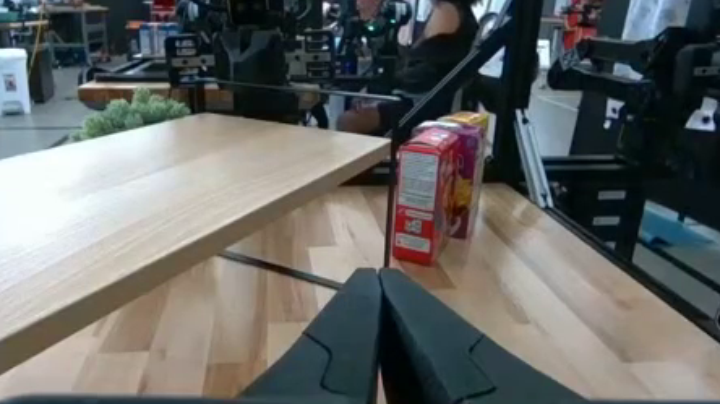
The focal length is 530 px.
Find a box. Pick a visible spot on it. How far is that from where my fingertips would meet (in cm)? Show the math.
Where the fingertips would meet: at (383, 294), depth ≈ 11.0 cm
Box: at (422, 216), depth ≈ 52.5 cm
Forward = object depth - fingertip depth = 52.5 - 11.0 = 41.5 cm
Right of the fingertips ≈ 7.7 cm
Down from the fingertips ≈ -0.5 cm
Straight-line distance = √(forward² + right² + down²) = √(41.5² + 7.7² + (-0.5)²) = 42.2 cm
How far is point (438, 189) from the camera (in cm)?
52.1
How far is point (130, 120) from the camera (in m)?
0.581
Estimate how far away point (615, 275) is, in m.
0.522
